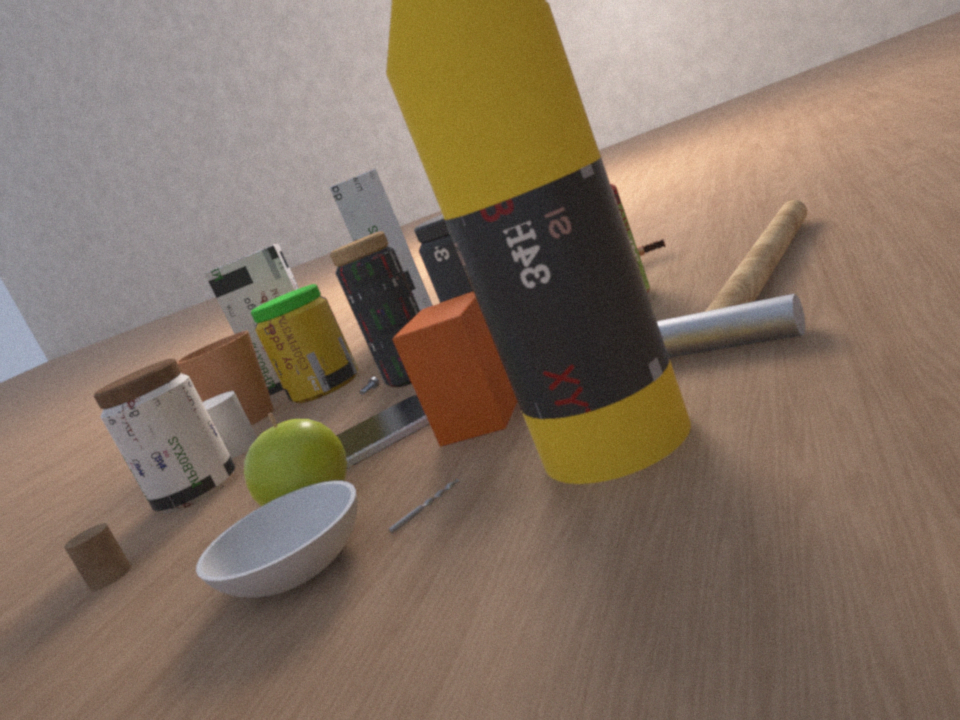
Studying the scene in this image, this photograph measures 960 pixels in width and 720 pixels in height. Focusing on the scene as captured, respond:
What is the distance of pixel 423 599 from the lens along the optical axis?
0.350 metres

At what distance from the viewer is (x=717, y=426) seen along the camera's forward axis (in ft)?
1.313

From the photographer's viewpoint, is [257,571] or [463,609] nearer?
[463,609]

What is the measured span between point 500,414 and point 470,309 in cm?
7.7

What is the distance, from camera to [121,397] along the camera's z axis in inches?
23.82

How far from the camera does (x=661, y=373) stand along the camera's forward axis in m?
0.389

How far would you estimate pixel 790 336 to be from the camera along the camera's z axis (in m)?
0.471

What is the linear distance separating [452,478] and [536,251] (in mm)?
178

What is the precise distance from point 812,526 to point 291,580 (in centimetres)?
25.7

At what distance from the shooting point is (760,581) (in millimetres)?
272

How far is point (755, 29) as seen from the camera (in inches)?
119.91

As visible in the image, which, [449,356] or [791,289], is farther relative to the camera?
[791,289]

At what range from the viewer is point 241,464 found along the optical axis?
0.698 metres

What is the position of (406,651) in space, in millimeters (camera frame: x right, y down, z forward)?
(-31, 125, 316)

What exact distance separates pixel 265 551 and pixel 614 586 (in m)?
0.243

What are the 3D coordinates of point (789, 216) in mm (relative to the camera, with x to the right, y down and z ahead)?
(287, -133, 685)

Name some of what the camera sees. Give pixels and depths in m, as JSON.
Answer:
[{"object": "cylinder", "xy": [98, 557], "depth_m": 0.526}]

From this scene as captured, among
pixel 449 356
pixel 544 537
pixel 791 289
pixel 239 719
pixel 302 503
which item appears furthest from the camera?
pixel 791 289
